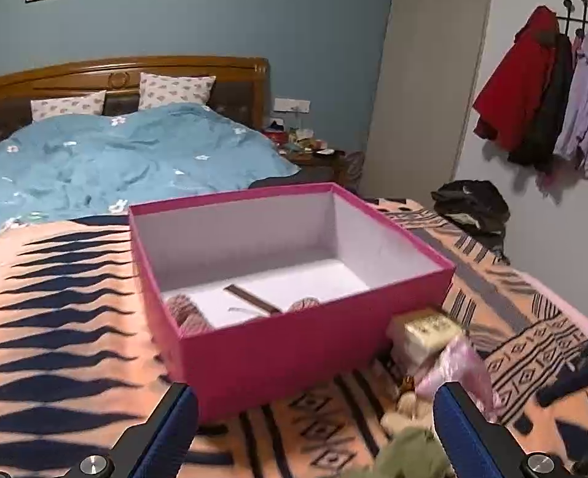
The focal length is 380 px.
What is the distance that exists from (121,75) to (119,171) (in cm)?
111.6

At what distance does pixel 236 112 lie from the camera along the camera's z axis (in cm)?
214.4

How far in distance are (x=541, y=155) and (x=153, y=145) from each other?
1.634 m

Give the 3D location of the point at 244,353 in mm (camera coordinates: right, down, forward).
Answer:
(-36, 81, 259)

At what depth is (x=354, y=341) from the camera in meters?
0.318

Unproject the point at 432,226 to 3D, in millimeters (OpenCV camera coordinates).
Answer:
(272, -29, 715)

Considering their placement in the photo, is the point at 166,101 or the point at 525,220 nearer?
the point at 525,220

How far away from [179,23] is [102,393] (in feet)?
7.188

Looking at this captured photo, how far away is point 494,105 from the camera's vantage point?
1429 millimetres

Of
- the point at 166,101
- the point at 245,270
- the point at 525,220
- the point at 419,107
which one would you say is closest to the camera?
the point at 245,270

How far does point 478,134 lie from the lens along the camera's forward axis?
63.01 inches

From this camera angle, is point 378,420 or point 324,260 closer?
point 378,420

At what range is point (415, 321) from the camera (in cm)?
33.2

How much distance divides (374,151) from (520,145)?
1.282m

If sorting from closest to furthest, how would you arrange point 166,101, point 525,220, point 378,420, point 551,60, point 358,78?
point 378,420 < point 551,60 < point 525,220 < point 166,101 < point 358,78

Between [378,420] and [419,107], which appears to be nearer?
[378,420]

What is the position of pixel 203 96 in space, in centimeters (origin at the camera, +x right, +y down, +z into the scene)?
(-49.4, -78.2, 192.5)

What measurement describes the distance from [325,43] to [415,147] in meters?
0.896

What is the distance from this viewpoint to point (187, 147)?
1609 millimetres

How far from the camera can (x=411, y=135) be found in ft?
7.261

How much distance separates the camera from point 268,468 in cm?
25.0

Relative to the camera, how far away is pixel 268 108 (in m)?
2.324

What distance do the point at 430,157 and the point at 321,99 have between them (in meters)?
0.826
